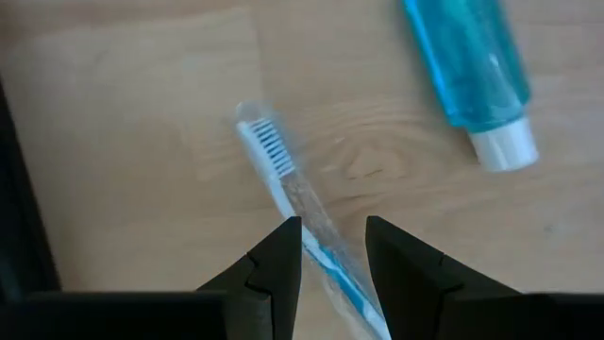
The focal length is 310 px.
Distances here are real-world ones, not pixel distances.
distance between the spot at pixel (x=318, y=28) and the spot at pixel (x=274, y=136): 5.4 centimeters
distance from camera to the spot at pixel (x=514, y=158): 14.1 centimeters
relative depth the spot at pixel (x=173, y=246) wrt the spot at pixel (x=409, y=260): 8.9 centimeters
the spot at pixel (x=274, y=136) depth estimate: 14.9 centimeters
the spot at pixel (x=534, y=102) z-depth: 14.6 centimeters
the spot at pixel (x=318, y=28) depth (from camera): 14.0 centimeters
3D dist the spot at pixel (x=36, y=89) to the spot at pixel (x=514, y=158): 22.9 centimeters
d(the spot at pixel (x=534, y=102), the spot at pixel (x=173, y=246)): 19.5 centimeters
